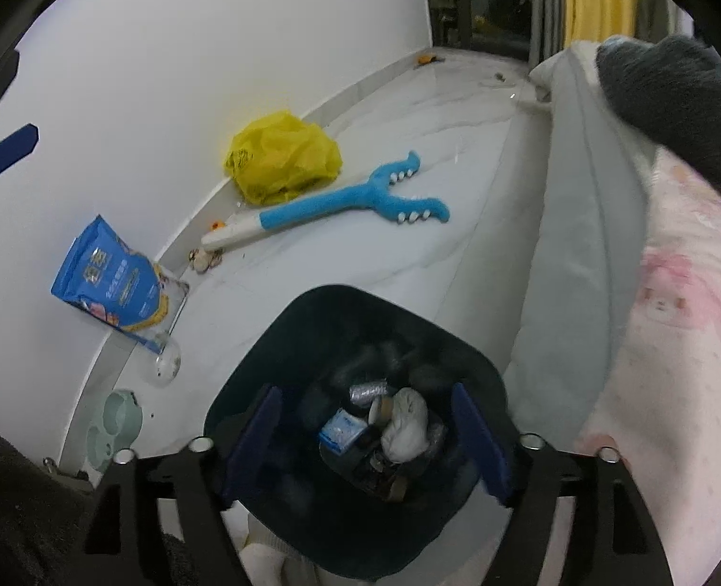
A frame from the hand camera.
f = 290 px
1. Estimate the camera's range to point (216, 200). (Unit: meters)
roughly 0.778 meters
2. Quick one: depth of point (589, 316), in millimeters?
roughly 137 millimeters
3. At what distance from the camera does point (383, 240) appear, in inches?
roughly 26.4 inches
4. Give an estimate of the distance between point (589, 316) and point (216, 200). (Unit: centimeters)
roughly 91.0 centimeters
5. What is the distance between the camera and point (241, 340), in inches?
roughly 23.7 inches
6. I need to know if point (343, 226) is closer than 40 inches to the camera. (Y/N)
Y
